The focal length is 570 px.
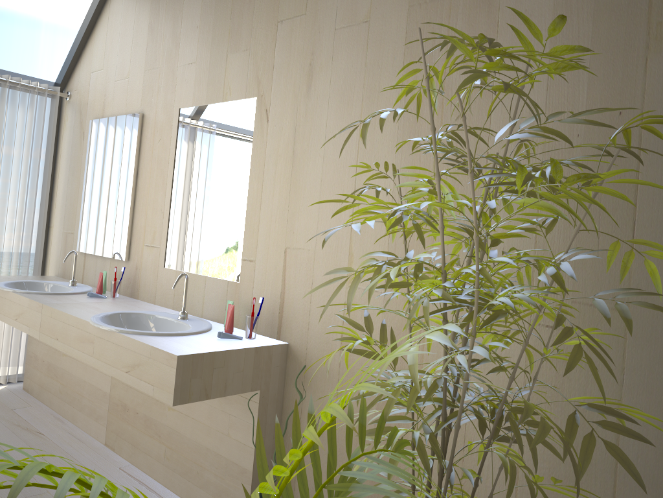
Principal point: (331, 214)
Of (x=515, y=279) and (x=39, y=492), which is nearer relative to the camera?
(x=515, y=279)

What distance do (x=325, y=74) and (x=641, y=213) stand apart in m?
1.33

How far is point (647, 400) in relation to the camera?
1.48 metres

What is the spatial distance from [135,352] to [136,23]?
2203mm

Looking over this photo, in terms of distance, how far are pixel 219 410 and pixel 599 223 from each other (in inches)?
66.7

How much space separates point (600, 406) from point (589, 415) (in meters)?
0.52

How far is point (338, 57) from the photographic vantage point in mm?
2332

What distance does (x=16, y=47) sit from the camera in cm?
1269

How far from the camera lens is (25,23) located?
41.9ft

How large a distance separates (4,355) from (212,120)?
93.9 inches

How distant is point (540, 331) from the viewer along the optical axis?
1681 millimetres

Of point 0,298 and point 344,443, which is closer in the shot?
point 344,443

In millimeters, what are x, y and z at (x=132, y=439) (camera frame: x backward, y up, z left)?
(-2901, -1139, 1008)

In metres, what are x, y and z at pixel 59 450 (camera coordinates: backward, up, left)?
(-2.97, -1.22, 1.41)

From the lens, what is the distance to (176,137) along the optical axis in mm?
3108

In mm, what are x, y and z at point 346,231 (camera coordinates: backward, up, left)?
(-2225, -64, -57)

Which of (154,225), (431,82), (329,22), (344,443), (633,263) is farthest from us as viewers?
(154,225)

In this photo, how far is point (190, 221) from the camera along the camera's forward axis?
295cm

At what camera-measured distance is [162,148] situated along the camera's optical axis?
10.5ft

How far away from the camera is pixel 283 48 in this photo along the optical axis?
2.57 m

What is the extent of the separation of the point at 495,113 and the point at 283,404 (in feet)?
4.70

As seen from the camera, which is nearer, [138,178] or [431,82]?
[431,82]

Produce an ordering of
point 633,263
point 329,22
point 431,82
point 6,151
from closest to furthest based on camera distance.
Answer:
point 431,82, point 633,263, point 329,22, point 6,151
